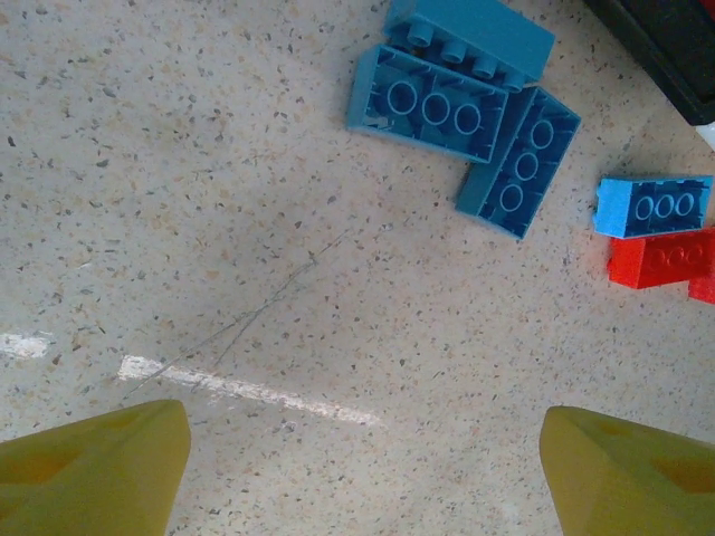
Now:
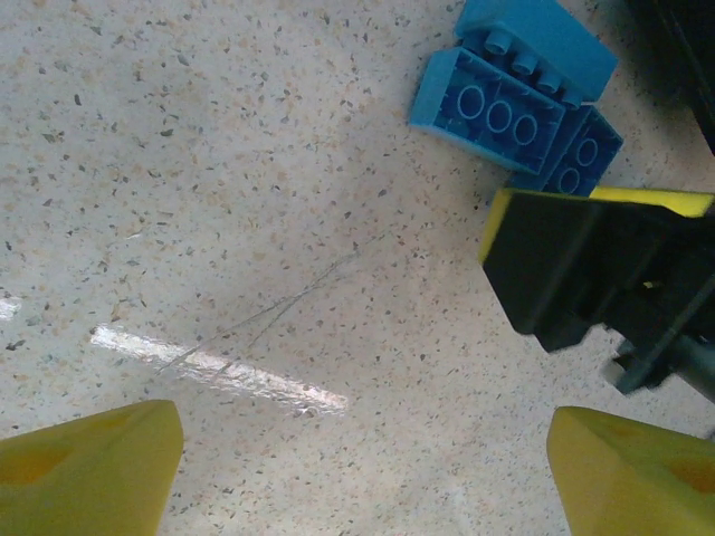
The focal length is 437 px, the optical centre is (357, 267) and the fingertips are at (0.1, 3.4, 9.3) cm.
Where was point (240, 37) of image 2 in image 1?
[162, 64]
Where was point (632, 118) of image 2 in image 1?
[597, 95]
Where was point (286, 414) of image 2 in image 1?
[264, 430]
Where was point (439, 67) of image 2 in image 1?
[365, 67]
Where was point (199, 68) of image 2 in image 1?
[126, 98]
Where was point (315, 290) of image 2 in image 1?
[276, 303]
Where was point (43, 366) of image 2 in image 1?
[11, 399]
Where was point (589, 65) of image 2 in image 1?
[522, 45]
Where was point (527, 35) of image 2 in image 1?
[449, 24]
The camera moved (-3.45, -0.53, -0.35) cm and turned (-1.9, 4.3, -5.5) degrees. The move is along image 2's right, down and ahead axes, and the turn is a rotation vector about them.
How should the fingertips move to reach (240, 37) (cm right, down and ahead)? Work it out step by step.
In image 1: (162, 64)
Lens distortion: small
With the camera's turn undone = (162, 64) rotated by (1.9, -4.3, 5.5) degrees = (140, 18)
Disparity in x = 140 - 240 = -100 px
Pixels from centre = 140 - 357 = -217 px
Depth = (focal length * move right - pixels from centre * move ahead) / disparity = (437 * (-3.45) - (-217) * (-0.35)) / (-100) = (-1507.65 - 75.95) / (-100) = -1583.6 / (-100) = 15.8 cm
Right of the camera = (x - centre x) * depth / focal length = (240 - 357) * 15.8 / 437 = -4.2 cm
Down from the camera = (y - centre y) * depth / focal length = (37 - 267) * 15.8 / 437 = -8.3 cm
Offset = (right, down, depth) - fingertips = (-4.2, -8.3, 15.8) - (0.1, 3.4, 9.3) = (-4.3, -11.7, 6.5) cm
Between the fingers? no
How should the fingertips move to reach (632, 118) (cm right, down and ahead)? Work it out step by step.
In image 1: (597, 95)
Lens distortion: small
With the camera's turn undone = (597, 95) rotated by (1.9, -4.3, 5.5) degrees = (574, 107)
Disparity in x = 574 - 632 = -58 px
Pixels from centre = 574 - 357 = 217 px
Depth = (focal length * move right - pixels from centre * move ahead) / disparity = (437 * (-3.45) - 217 * (-0.35)) / (-58) = (-1507.65 - (-75.95)) / (-58) = -1431.7 / (-58) = 24.7 cm
Right of the camera ≈ 15.8 cm
Down from the camera ≈ -8.5 cm
Offset = (right, down, depth) - fingertips = (15.8, -8.5, 24.7) - (0.1, 3.4, 9.3) = (15.7, -11.9, 15.4) cm
Between the fingers? no
